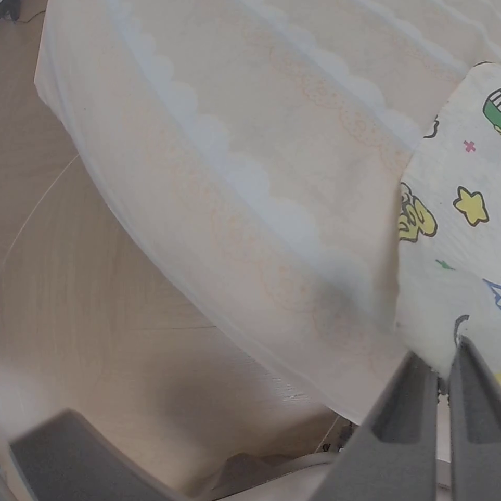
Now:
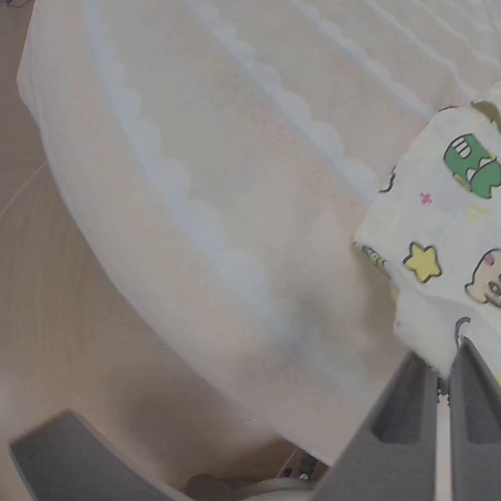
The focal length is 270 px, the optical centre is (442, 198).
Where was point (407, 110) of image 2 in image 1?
[442, 66]
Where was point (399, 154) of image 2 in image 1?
[439, 106]
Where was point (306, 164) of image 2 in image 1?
[348, 115]
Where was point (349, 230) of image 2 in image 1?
[396, 176]
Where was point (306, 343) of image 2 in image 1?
[358, 291]
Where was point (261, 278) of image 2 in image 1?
[309, 225]
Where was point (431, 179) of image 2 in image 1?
[473, 129]
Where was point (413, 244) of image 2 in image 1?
[461, 189]
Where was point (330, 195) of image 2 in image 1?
[374, 144]
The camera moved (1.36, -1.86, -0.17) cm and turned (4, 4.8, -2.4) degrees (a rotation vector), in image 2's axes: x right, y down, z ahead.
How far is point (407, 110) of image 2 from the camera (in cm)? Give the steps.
Match in image 1: (442, 66)
Lens distortion: too large to triangulate
Depth ≈ 19.1 cm
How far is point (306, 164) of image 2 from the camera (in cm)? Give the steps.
Match in image 1: (348, 115)
Lens distortion: too large to triangulate
Depth ≈ 13.4 cm
